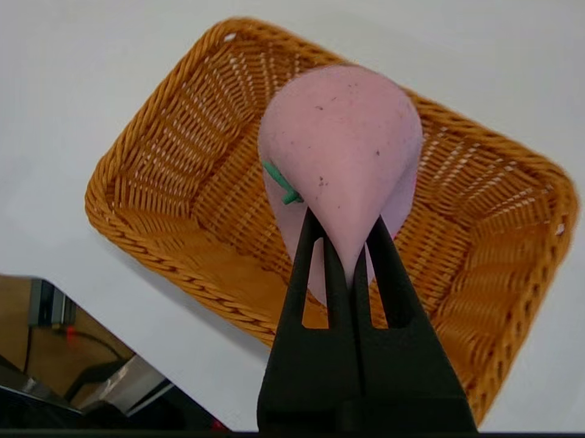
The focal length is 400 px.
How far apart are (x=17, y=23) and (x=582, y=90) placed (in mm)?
674

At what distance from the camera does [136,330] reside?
370 millimetres

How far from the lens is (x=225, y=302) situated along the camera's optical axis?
0.257 metres

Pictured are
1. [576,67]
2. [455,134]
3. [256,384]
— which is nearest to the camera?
[455,134]

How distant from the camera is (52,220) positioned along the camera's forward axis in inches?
16.36

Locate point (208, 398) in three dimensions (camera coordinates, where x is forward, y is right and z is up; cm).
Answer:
(34.5, -7.4, -15.7)

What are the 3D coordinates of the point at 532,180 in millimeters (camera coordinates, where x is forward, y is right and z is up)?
(280, 174, 28)

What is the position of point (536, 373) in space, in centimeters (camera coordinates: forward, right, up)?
(32.3, 20.5, -13.0)

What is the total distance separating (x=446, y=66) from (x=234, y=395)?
39.7 centimetres

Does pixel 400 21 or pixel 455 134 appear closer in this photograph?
pixel 455 134

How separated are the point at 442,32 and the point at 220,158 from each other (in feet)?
0.947

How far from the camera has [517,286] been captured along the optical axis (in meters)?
0.259

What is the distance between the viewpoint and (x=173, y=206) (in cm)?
36.6

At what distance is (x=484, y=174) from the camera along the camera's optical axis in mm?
302

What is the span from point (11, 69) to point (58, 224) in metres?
0.226

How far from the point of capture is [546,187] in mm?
273

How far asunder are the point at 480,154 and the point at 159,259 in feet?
0.803

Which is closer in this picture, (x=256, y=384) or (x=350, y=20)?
(x=256, y=384)

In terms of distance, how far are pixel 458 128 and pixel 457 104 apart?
0.144 metres

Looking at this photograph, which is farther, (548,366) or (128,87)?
(128,87)

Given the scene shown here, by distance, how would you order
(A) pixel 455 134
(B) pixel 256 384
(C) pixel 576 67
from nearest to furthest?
(A) pixel 455 134 → (B) pixel 256 384 → (C) pixel 576 67

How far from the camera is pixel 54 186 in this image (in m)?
0.428

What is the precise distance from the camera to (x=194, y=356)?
0.357 meters
